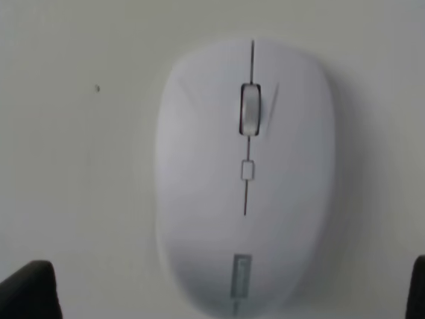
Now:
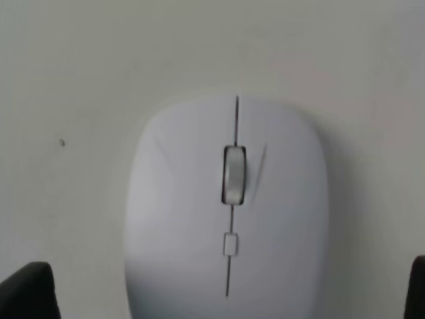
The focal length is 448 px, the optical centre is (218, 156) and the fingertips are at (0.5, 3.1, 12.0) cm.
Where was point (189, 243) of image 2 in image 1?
[210, 169]
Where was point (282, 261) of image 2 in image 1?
[293, 186]
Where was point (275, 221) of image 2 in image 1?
[287, 151]
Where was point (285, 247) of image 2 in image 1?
[295, 174]
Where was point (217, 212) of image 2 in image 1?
[235, 142]
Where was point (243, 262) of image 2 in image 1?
[258, 186]
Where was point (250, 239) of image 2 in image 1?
[264, 166]
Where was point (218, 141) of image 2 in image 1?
[236, 80]
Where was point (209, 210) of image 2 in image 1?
[228, 140]
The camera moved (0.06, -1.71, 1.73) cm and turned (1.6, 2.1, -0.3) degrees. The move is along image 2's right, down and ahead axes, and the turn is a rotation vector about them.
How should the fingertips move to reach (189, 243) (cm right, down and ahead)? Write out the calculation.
Match in image 1: (210, 169)
Lens distortion: small
With the camera's turn undone = (210, 169) rotated by (-1.6, -2.1, 0.3) degrees = (193, 181)
Disparity in y = 181 - 243 = -62 px
Pixels from centre = 181 - 156 = 25 px
Depth = (focal length · move down - pixels from centre · move ahead) / disparity = (448 · (-1.71) - 25 · 1.73) / (-62) = (-766.08 - 43.25) / (-62) = -809.33 / (-62) = 13.1 cm
Right of the camera = (x - centre x) · depth / focal length = (189 - 218) · 13.1 / 448 = -0.8 cm
Down from the camera = (y - centre y) · depth / focal length = (243 - 156) · 13.1 / 448 = 2.5 cm
From the fingertips = (right, down, depth) - fingertips = (-0.8, 2.5, 13.1) - (0.5, 3.1, 12.0) = (-1.3, -0.6, 1.1) cm
Between the fingers? maybe
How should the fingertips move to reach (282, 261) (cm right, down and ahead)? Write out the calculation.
Match in image 1: (293, 186)
Lens distortion: small
With the camera's turn undone = (293, 186) rotated by (-1.6, -2.1, 0.3) degrees = (276, 199)
Disparity in y = 199 - 261 = -62 px
Pixels from centre = 199 - 156 = 43 px
Depth = (focal length · move down - pixels from centre · move ahead) / disparity = (448 · (-1.71) - 43 · 1.73) / (-62) = (-766.08 - 74.39) / (-62) = -840.47 / (-62) = 13.6 cm
Right of the camera = (x - centre x) · depth / focal length = (282 - 218) · 13.6 / 448 = 1.9 cm
Down from the camera = (y - centre y) · depth / focal length = (261 - 156) · 13.6 / 448 = 3.2 cm
From the fingertips = (right, down, depth) - fingertips = (1.9, 3.2, 13.6) - (0.5, 3.1, 12.0) = (1.4, 0.1, 1.6) cm
Between the fingers? maybe
